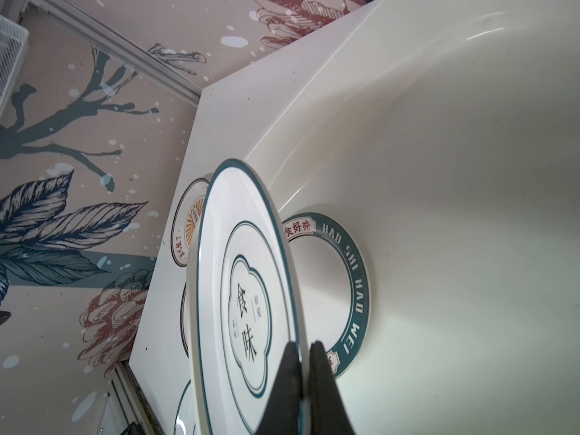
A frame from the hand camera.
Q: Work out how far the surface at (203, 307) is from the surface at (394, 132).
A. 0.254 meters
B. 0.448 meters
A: A. 0.254 meters
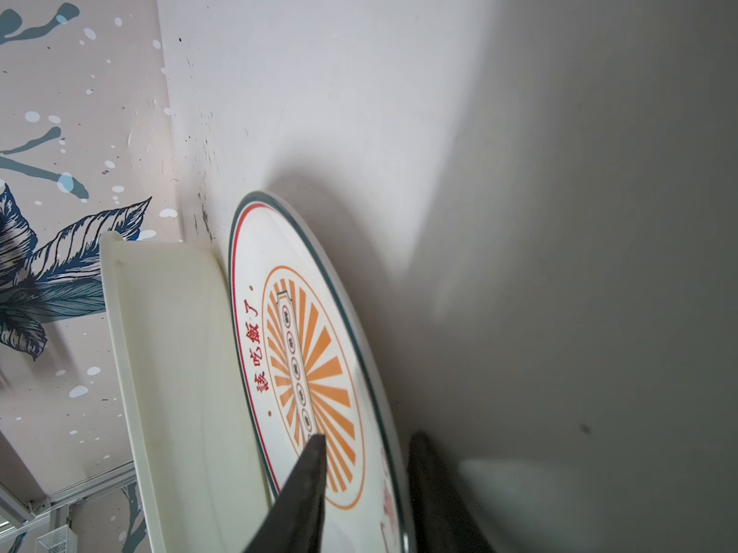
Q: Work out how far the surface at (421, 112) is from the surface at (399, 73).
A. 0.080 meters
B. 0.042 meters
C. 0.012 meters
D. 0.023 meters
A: C. 0.012 meters
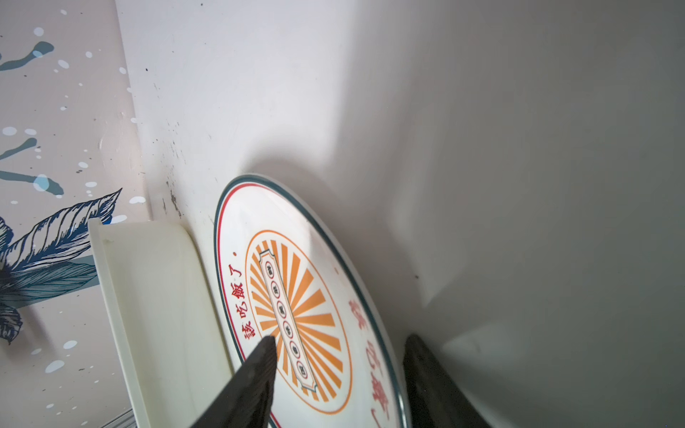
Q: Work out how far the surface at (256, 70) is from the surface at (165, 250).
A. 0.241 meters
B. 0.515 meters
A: A. 0.241 meters
